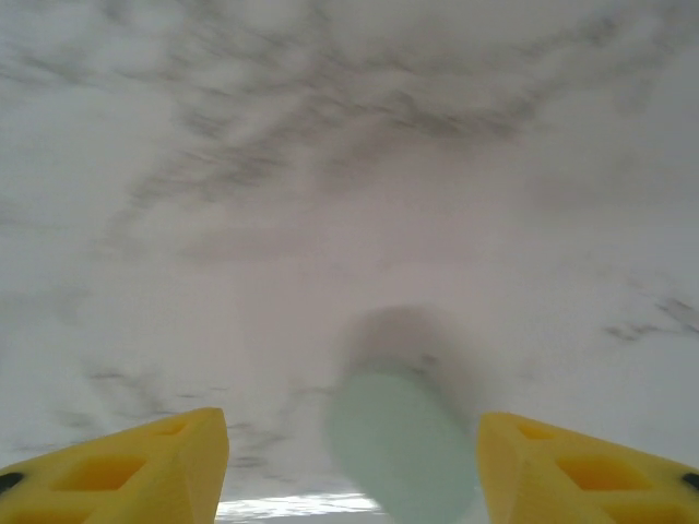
For this image, determine the depth of the spot at pixel (422, 236). Give it in centimetres. Round it.
16 centimeters

how far apart the spot at pixel (11, 149) and the spot at pixel (186, 341)
Give it in centimetres. Round it.
11 centimeters

Distance of the spot at pixel (201, 56) relative to the spot at pixel (339, 93)? Give it in centimetres. Round it.
6 centimeters

